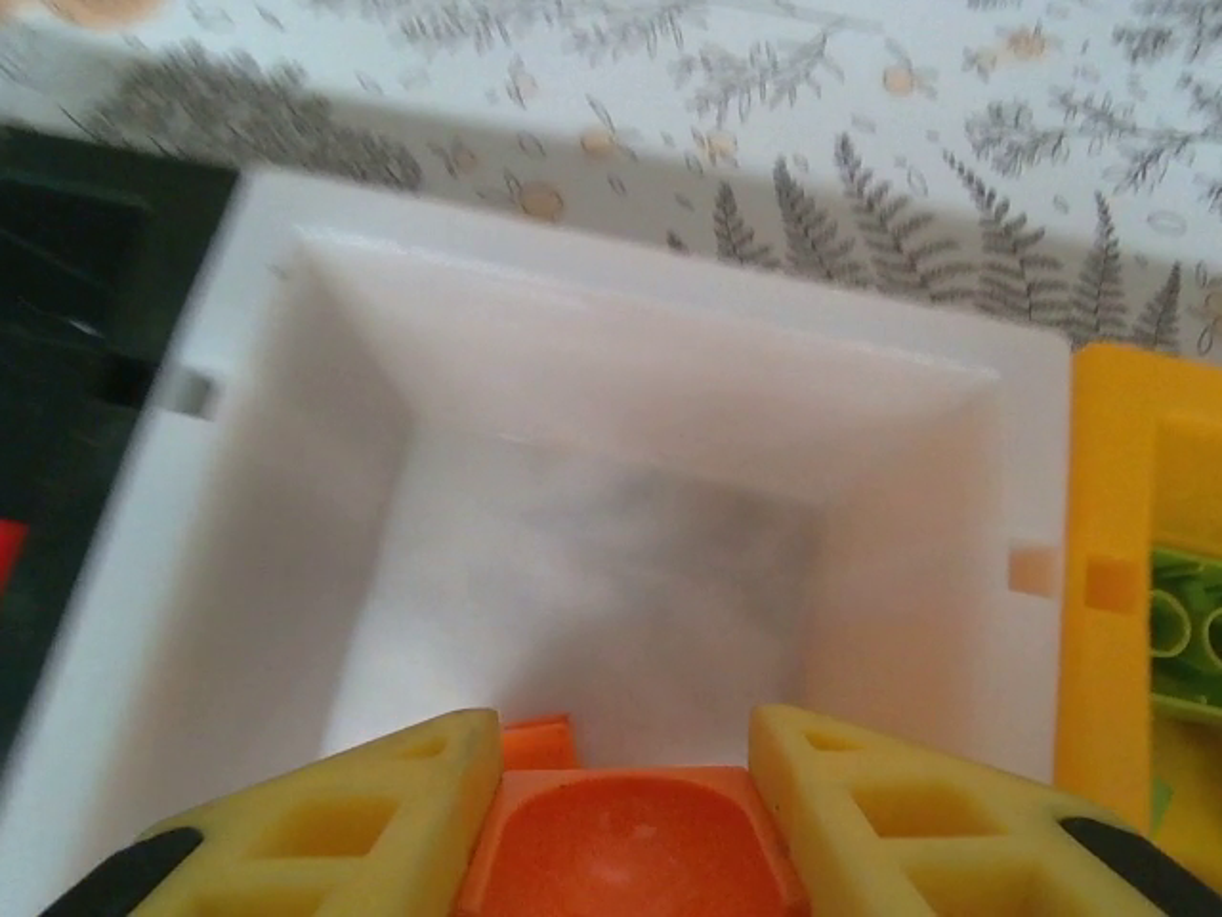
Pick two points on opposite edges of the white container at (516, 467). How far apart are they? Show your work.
Physical span ≈ 12.2 cm
Edges: (98, 543), (1058, 585)
Span in pixels = √((1058 - 98)² + (585 - 543)²) = 961 px
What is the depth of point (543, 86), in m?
0.20
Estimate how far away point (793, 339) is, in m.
0.11
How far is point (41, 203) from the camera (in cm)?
11.0
